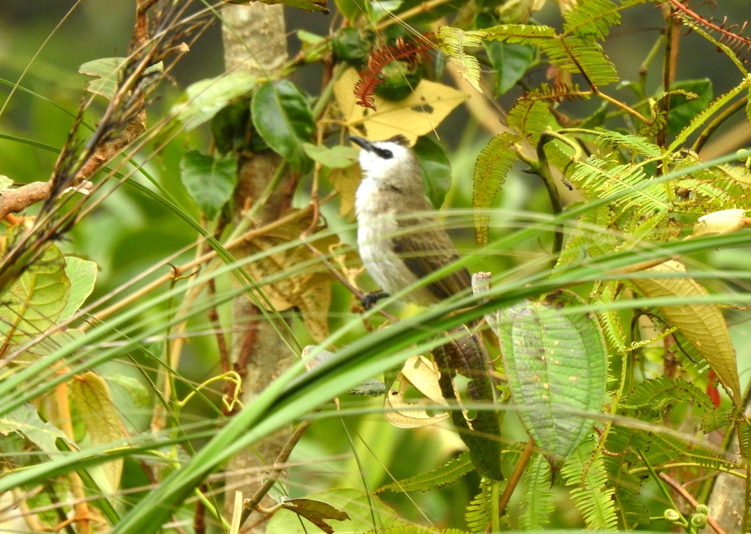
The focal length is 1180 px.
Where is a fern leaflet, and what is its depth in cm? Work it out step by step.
Pixel: (432, 477)
Edge pixels: (375, 493), (472, 464)
Size in the image = √((472 - 375)² + (493 - 464)²) = 101 px
Actual size ≈ 5.9 cm
Depth = focal length · actual size / size in the image = 1180 · 5.9 / 101 = 68.9 cm
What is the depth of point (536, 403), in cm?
56.0
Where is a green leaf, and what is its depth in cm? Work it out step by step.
Pixel: (554, 371)
Edge pixels: (547, 297), (564, 459)
Size in the image = √((564 - 547)² + (459 - 297)²) = 163 px
Actual size ≈ 7.9 cm
Depth = focal length · actual size / size in the image = 1180 · 7.9 / 163 = 57.2 cm
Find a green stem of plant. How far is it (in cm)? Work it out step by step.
Pixel: (549, 184)
Edge pixels: (544, 132), (554, 266)
Size in the image = √((554 - 544)² + (266 - 132)²) = 134 px
Actual size ≈ 8.0 cm
Depth = focal length · actual size / size in the image = 1180 · 8.0 / 134 = 70.4 cm
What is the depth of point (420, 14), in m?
1.029
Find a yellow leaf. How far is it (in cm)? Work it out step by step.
Pixel: (696, 322)
Edge pixels: (656, 266), (740, 404)
Size in the image = √((740 - 656)² + (404 - 266)²) = 162 px
Actual size ≈ 8.3 cm
Depth = focal length · actual size / size in the image = 1180 · 8.3 / 162 = 60.5 cm
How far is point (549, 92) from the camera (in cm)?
73.1
